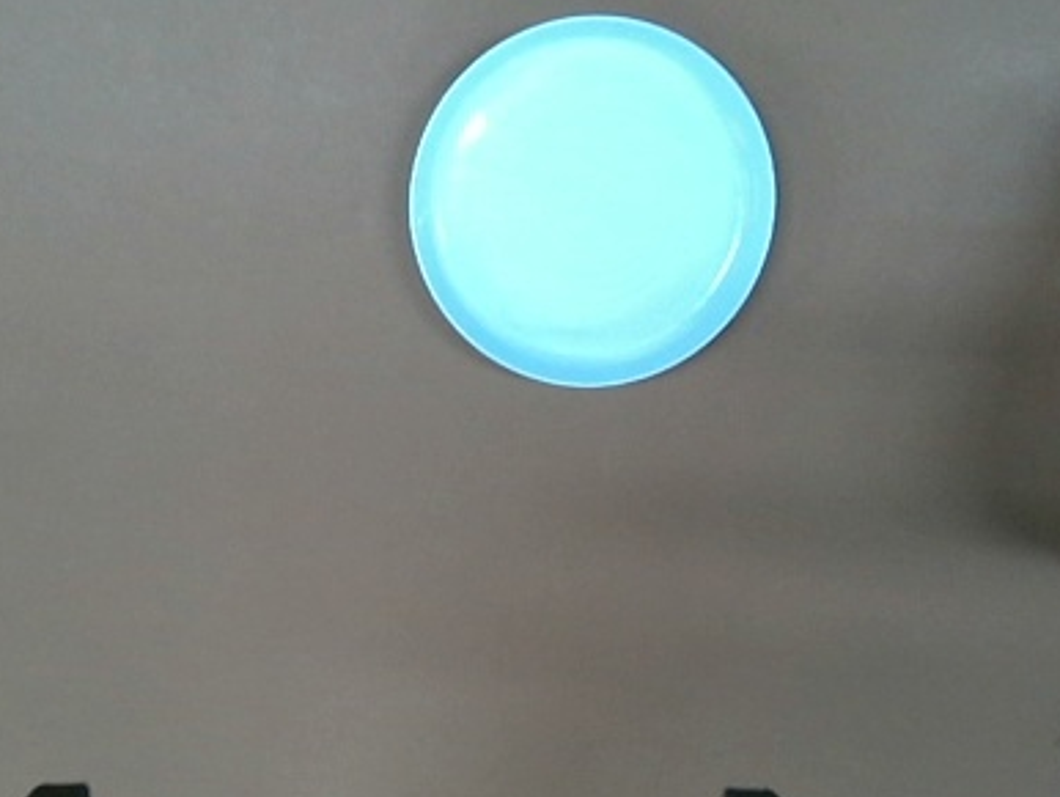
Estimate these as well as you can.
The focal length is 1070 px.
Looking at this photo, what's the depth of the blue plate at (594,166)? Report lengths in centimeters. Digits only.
54.9

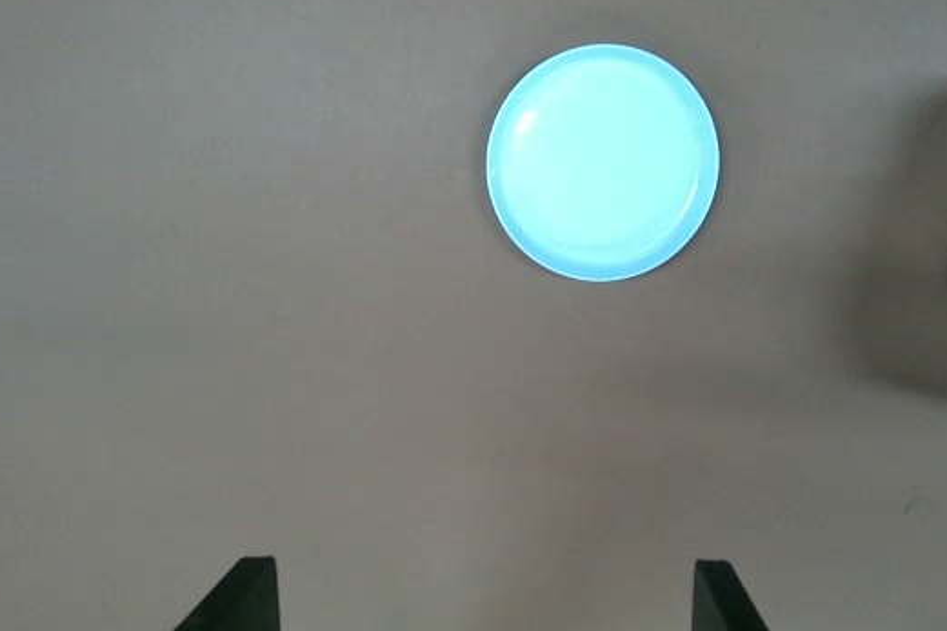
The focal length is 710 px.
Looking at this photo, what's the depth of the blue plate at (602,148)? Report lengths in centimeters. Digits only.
57.3

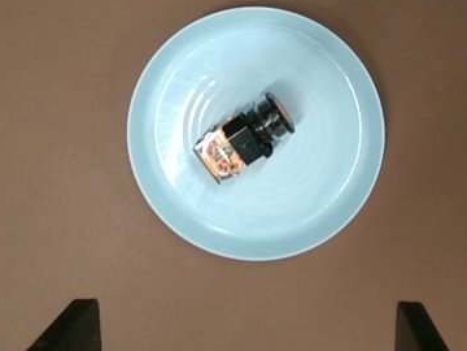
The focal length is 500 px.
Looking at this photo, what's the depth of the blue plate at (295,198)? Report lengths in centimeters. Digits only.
38.7

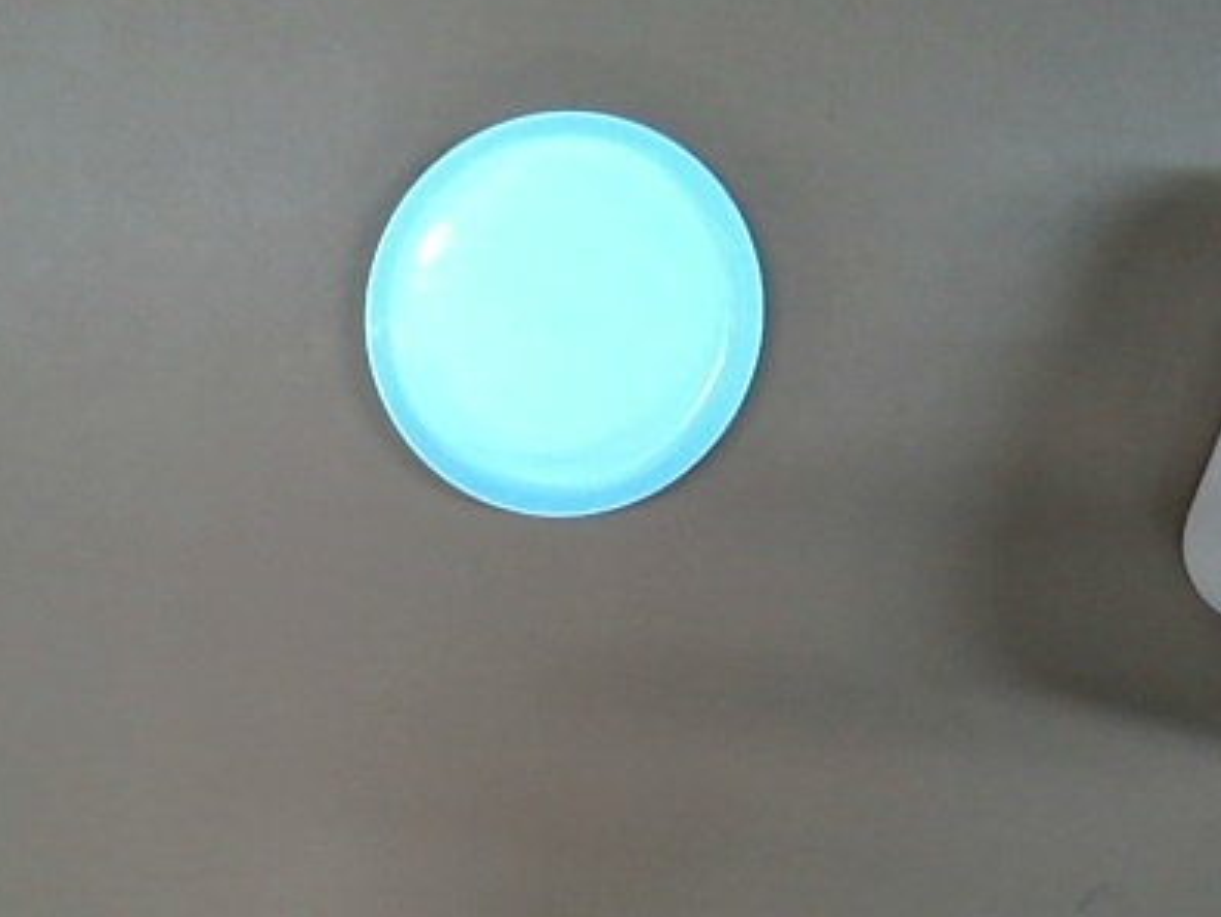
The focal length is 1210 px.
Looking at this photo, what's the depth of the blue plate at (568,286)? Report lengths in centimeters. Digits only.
57.0

